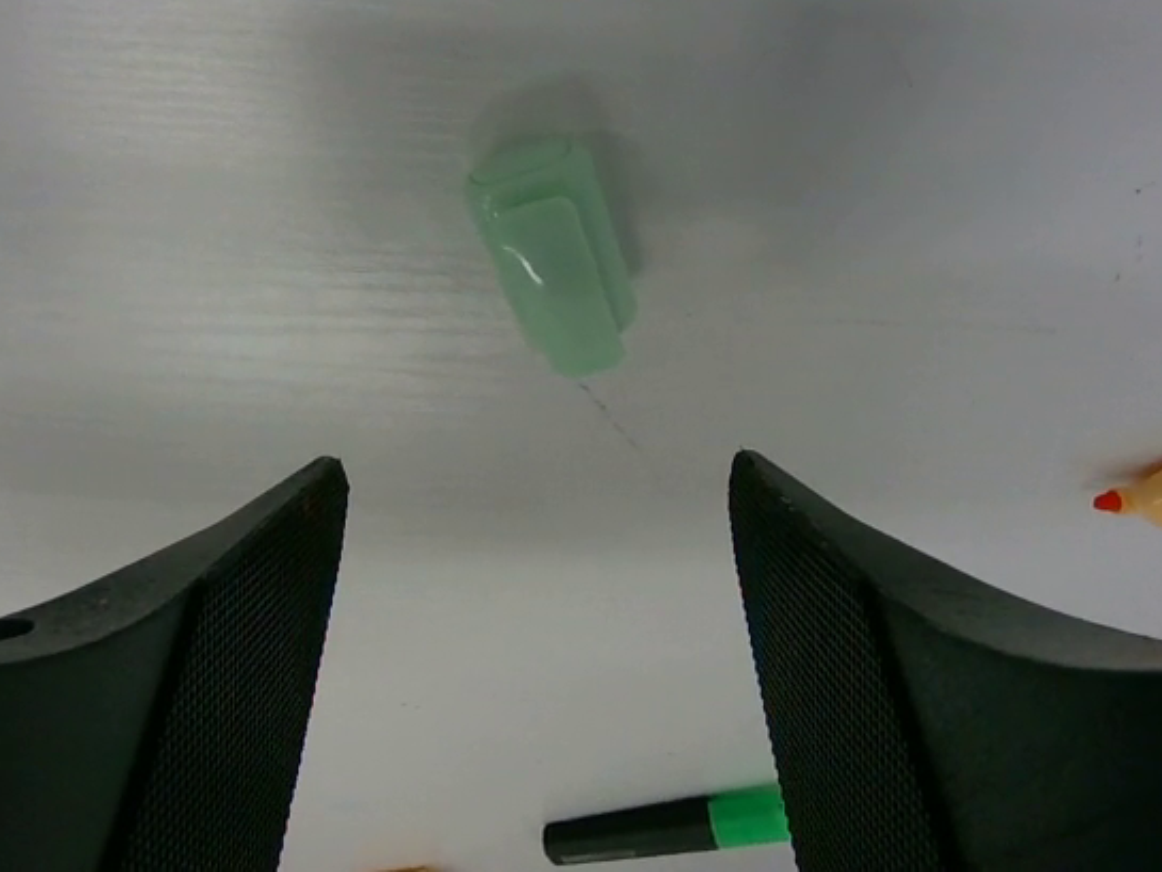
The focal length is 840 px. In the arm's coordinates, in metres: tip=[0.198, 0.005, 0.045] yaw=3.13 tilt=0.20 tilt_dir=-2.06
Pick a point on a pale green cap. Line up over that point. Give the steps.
Pale green cap: at (551, 254)
Spot straight below the gripper: (516, 330)
Offset right in the picture ≈ 0.006 m
Offset up in the picture ≈ 0.028 m
Picture right, in the arm's axes = (cos(yaw), sin(yaw)) = (cos(3.13), sin(3.13)) = (-1.000, 0.012)
Picture up, in the arm's axes = (-sin(yaw), cos(yaw)) = (-0.012, -1.000)
Move = offset right · picture right + offset up · picture up = 0.006 · (-1.000, 0.012) + 0.028 · (-0.012, -1.000) = (-0.006, -0.028) m
New position = tip + move = (0.198, 0.005) + (-0.006, -0.028) = (0.192, -0.023) m
Distance to move = √((-0.006)² + (-0.028)²) = 0.029 m
Lined up already (within 0.02 m)? 0.029 ≥ 0.02, so no
